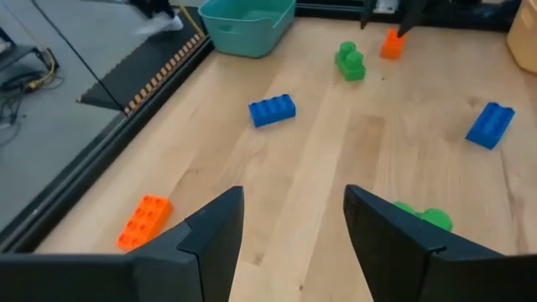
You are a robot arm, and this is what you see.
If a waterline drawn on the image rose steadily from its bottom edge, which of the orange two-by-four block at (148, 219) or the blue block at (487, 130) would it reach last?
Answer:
the blue block
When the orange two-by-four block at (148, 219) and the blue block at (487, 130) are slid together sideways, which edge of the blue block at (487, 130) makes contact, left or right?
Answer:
left
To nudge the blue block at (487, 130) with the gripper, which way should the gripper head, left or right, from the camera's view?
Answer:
right
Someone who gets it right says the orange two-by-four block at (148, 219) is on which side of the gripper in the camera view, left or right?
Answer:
left
